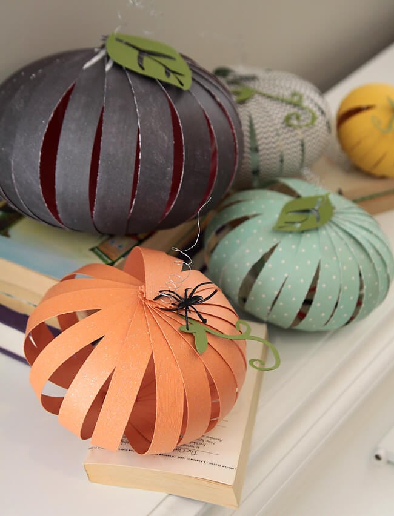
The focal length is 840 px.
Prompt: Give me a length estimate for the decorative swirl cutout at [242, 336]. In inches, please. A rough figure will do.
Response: ~3 in

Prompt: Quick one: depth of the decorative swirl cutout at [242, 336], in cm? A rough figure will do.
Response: ~56 cm

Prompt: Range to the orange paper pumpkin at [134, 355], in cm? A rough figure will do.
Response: ~54 cm

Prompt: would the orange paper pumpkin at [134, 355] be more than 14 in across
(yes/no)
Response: no

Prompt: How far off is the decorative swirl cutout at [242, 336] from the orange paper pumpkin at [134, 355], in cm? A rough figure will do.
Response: ~7 cm

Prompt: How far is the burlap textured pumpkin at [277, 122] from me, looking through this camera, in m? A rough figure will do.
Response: ~0.75 m

